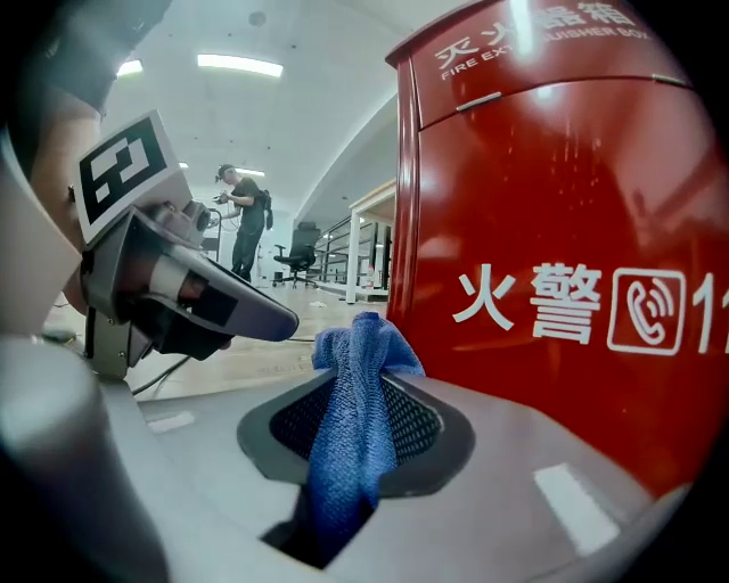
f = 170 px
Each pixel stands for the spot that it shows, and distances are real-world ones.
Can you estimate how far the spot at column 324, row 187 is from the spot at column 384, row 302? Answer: 10.3 ft.
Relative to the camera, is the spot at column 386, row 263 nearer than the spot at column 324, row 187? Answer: Yep.
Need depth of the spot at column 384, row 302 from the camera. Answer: 4.7 ft.
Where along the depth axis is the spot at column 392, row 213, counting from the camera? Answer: 3.8 ft.
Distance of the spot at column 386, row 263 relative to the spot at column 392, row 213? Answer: 1.9 ft.
